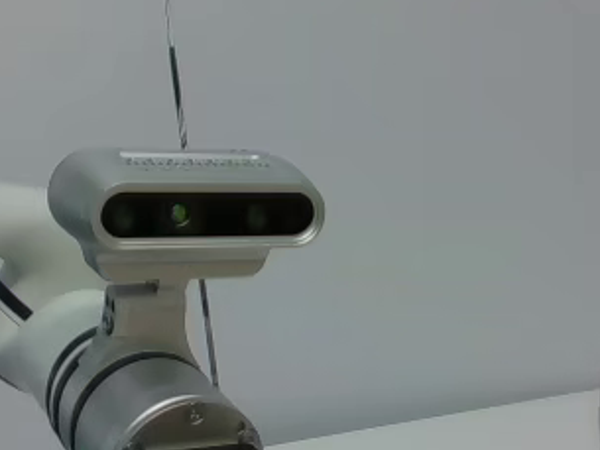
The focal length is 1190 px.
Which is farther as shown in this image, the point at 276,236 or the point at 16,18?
the point at 16,18

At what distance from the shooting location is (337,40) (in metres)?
0.857

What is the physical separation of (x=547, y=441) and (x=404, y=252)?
17.5 centimetres

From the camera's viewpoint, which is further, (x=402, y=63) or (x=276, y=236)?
(x=402, y=63)

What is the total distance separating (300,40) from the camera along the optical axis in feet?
2.799

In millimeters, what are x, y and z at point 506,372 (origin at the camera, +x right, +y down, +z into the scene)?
(155, 111, 899)

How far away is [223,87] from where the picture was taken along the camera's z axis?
2.782ft

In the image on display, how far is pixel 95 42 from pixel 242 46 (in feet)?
0.339

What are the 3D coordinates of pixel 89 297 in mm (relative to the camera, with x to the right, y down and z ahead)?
(-98, 34, 550)

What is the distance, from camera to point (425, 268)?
2.897 ft

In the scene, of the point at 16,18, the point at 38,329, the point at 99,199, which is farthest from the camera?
the point at 16,18

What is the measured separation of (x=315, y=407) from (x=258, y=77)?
0.808 feet

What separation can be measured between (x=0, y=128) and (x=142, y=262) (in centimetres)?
42.0

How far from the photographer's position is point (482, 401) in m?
0.898

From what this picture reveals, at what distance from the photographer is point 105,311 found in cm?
48.4

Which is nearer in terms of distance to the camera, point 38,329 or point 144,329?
point 144,329

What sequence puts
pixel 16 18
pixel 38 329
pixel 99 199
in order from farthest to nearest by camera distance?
1. pixel 16 18
2. pixel 38 329
3. pixel 99 199

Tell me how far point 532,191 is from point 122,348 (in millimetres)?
489

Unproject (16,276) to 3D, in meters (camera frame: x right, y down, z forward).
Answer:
(-0.135, 0.024, 0.565)

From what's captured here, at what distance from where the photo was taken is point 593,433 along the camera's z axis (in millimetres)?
795

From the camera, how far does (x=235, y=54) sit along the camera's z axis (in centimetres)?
84.7

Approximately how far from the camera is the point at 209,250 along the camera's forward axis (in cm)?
44.8

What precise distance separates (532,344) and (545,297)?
0.122 feet
